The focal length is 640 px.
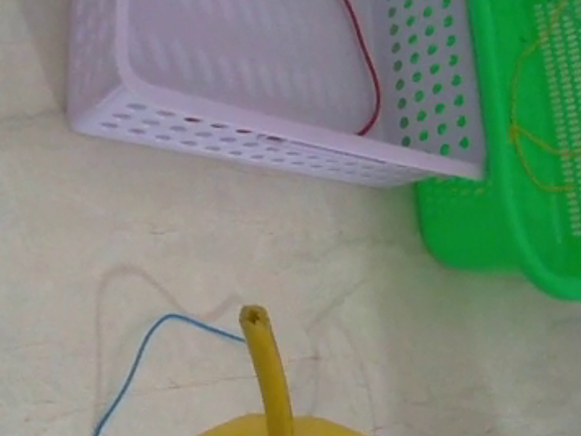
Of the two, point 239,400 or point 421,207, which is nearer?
point 239,400

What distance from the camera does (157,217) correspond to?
34.2cm

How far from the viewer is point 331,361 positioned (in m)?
0.398

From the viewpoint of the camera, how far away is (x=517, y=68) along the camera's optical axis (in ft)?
2.013

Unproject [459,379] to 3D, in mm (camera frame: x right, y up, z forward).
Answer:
(123, -117, 471)

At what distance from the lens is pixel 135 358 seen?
31.7 centimetres

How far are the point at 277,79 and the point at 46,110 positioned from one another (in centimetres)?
15.6

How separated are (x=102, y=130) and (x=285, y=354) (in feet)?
0.538

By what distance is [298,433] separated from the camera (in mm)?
83

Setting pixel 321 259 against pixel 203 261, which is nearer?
pixel 203 261

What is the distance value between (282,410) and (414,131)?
0.390 m

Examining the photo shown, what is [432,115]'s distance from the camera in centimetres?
43.9

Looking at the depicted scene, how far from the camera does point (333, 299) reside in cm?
41.0

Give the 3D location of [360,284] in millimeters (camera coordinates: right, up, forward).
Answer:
(46, -44, 428)

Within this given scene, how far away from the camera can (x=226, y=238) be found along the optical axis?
1.204 ft

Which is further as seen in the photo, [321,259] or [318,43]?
[318,43]

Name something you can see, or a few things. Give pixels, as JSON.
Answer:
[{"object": "yellow wire", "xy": [267, 381]}, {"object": "blue wire", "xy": [153, 330]}, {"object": "yellow cable", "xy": [519, 110]}]

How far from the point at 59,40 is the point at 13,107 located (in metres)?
0.047
